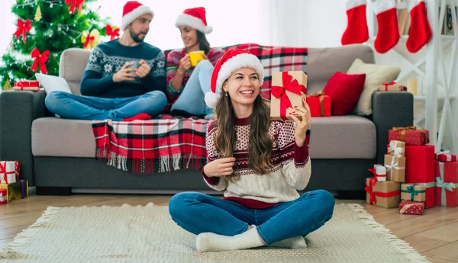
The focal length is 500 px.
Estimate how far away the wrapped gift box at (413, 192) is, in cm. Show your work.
Edge pixels: (400, 192), (425, 192)
Actual size ≈ 11.5 cm
Size in pixels = 425 - 400 = 25 px
Depth = focal length * actual size / size in pixels = 500 * 11.5 / 25 = 230.0 cm
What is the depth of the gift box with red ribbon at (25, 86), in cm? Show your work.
Edge pixels: (14, 84), (40, 85)
Actual size ≈ 14.5 cm
Size in pixels = sqrt((40 - 14)^2 + (85 - 84)^2) = 26 px
Depth = focal length * actual size / size in pixels = 500 * 14.5 / 26 = 278.8 cm
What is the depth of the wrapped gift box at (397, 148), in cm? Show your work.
Edge pixels: (387, 148), (405, 148)
Actual size ≈ 8.6 cm
Size in pixels = 405 - 387 = 18 px
Depth = focal length * actual size / size in pixels = 500 * 8.6 / 18 = 238.9 cm
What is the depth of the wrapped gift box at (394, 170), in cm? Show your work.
Edge pixels: (395, 155), (395, 181)
Actual size ≈ 12.2 cm
Size in pixels = 181 - 155 = 26 px
Depth = focal length * actual size / size in pixels = 500 * 12.2 / 26 = 234.6 cm
